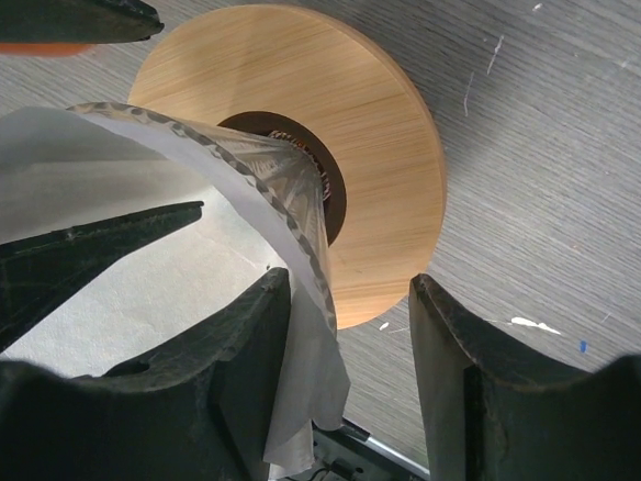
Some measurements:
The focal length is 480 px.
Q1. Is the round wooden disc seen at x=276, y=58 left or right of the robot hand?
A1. left

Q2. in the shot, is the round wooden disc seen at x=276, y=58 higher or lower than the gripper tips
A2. higher

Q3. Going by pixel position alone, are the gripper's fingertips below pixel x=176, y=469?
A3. no

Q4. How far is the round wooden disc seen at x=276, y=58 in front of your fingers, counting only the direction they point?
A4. 1.9 inches

